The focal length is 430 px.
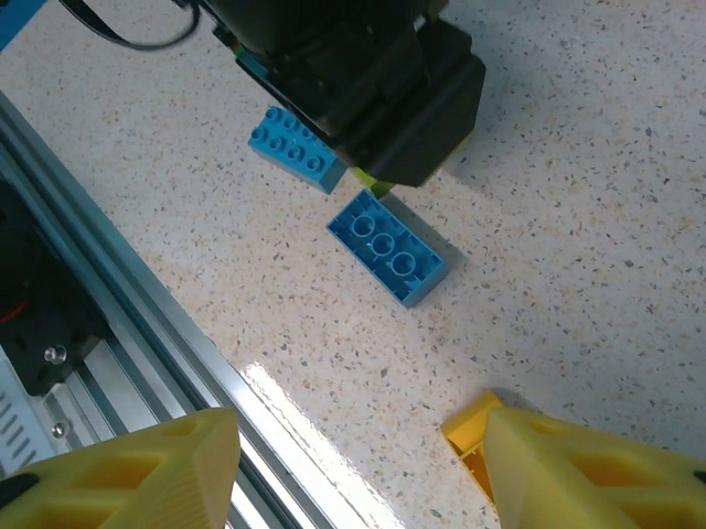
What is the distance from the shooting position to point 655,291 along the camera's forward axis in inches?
8.22

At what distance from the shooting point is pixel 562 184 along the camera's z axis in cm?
23.5

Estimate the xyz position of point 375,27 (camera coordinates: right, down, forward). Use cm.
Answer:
(0.7, -7.7, 13.6)

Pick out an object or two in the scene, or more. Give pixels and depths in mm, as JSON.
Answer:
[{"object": "blue brick", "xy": [386, 248], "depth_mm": 237}, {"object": "orange brick", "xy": [472, 432], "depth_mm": 200}]

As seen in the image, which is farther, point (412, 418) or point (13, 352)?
point (13, 352)

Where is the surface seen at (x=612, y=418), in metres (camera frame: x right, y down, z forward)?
(0.121, 0.070, 0.200)

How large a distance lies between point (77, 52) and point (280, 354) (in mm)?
355

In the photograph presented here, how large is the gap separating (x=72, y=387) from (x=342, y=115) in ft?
0.922

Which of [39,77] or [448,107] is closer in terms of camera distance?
[448,107]

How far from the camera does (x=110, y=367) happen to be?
11.51 inches

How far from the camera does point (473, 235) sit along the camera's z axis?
0.794 ft

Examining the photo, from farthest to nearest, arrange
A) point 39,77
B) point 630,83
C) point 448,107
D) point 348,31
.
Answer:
point 39,77 > point 630,83 > point 448,107 > point 348,31

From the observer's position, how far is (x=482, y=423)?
0.656 ft

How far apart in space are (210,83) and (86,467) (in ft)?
1.074

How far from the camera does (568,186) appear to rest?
234 mm

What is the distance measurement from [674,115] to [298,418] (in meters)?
0.262

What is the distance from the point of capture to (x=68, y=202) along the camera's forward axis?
347mm

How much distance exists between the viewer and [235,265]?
28.4cm
